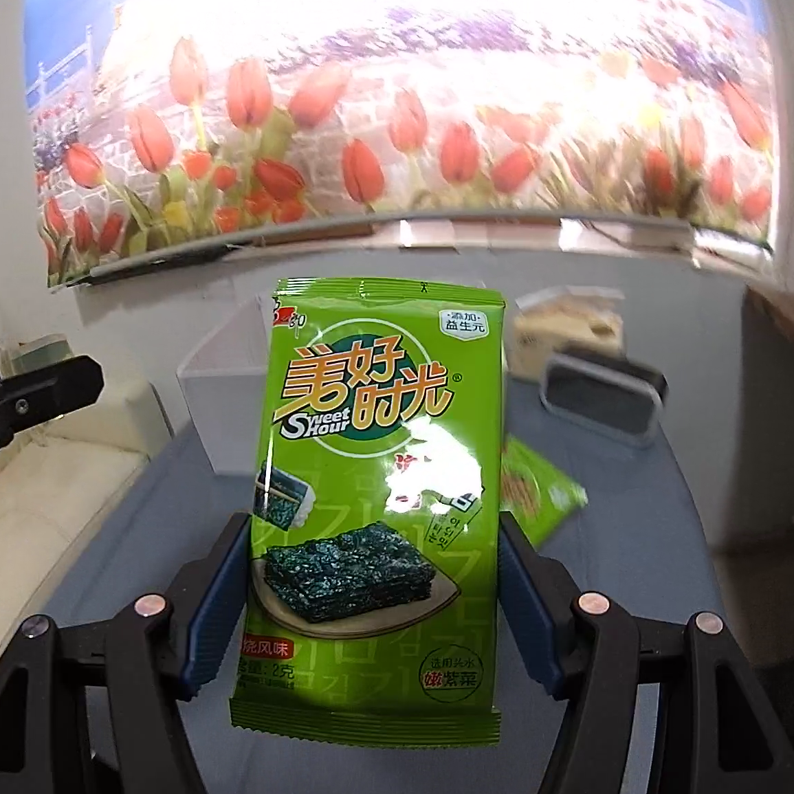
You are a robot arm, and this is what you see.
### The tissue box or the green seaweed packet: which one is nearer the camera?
green seaweed packet

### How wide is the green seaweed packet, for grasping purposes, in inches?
2.6

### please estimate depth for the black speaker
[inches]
15.2

